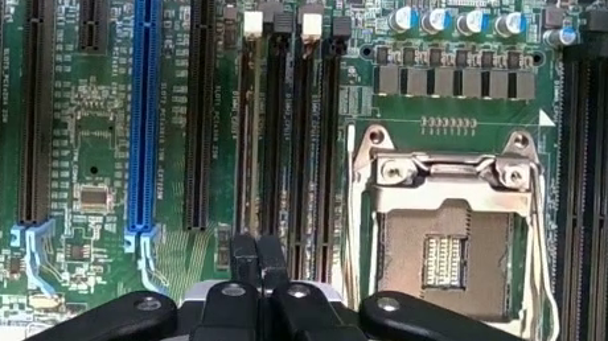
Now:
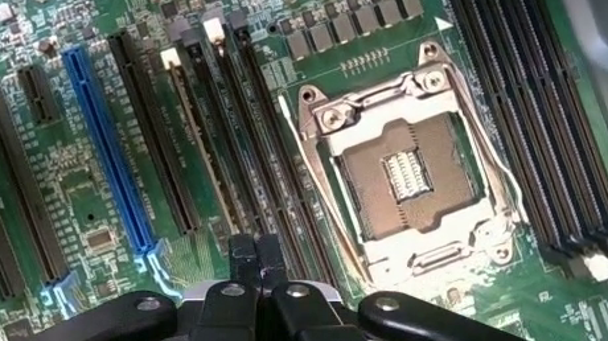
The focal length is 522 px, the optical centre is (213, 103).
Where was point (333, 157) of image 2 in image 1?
[376, 213]
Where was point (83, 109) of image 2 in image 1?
[136, 53]
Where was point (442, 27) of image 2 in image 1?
[543, 122]
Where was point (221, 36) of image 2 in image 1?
[316, 36]
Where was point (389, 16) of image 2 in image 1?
[495, 88]
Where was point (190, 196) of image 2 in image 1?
[209, 191]
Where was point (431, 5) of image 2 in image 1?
[541, 96]
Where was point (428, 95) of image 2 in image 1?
[503, 188]
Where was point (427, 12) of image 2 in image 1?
[535, 100]
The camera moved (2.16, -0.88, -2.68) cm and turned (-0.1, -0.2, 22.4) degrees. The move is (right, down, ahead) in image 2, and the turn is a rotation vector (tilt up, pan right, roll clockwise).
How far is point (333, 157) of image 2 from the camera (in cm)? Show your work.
Match in image 1: (376, 213)
Lens distortion: small
Corrected for the turn = (376, 213) rotated by (0.1, 0.2, -22.4) degrees = (407, 141)
Parallax in x = 407 - 333 = 74 px
Pixels from centre = 407 - 213 = 194 px
Depth = (focal length * move right - pixels from centre * move ahead) / parallax = (522 * 2.16 - 194 * (-2.68)) / 74 = (1127.52 - (-519.92)) / 74 = 1647.44 / 74 = 22.3 cm
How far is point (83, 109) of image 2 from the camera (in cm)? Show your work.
Match in image 1: (136, 53)
Lens distortion: small
Corrected for the turn = (136, 53) rotated by (0.1, 0.2, -22.4) degrees = (124, 85)
Parallax in x = 124 - 83 = 41 px
Pixels from centre = 124 - 213 = -89 px
Depth = (focal length * move right - pixels from centre * move ahead) / parallax = (522 * 2.16 - (-89) * (-2.68)) / 41 = (1127.52 - 238.52) / 41 = 889 / 41 = 21.7 cm
